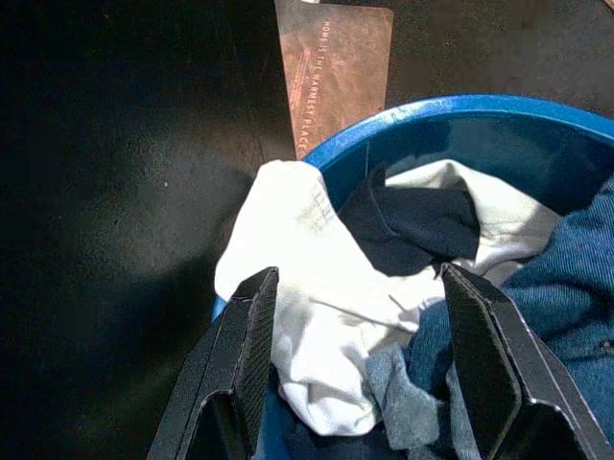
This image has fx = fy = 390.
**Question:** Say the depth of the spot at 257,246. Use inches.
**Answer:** 7.8

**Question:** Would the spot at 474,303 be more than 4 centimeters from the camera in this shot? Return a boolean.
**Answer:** true

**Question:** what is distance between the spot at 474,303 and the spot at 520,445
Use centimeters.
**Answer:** 3.0

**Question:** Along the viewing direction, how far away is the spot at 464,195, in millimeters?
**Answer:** 267

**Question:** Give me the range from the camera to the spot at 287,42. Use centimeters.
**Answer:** 88.3

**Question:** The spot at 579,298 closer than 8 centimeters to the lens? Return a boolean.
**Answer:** false

